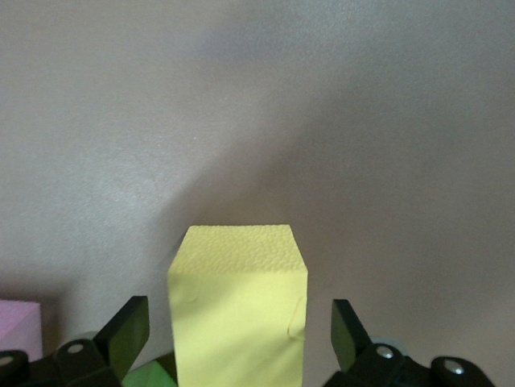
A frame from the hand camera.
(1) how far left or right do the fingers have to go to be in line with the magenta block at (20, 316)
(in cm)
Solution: Left by 13.1 cm.
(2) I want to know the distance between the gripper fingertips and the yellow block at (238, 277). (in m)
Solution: Around 0.040 m.
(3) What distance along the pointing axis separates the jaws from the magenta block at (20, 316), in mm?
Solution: Around 17 mm.
